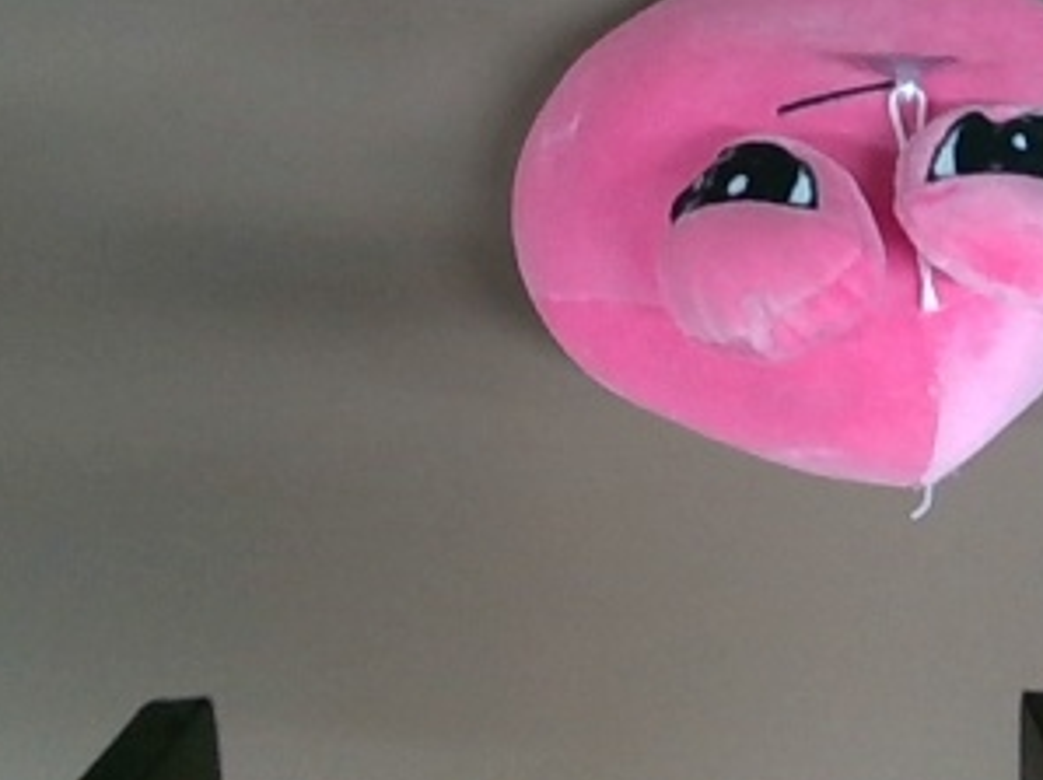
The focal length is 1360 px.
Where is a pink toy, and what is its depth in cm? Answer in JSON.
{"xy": [831, 215], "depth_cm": 29.0}
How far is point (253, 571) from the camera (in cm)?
50.4
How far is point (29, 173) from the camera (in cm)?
46.1
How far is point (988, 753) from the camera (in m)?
0.54
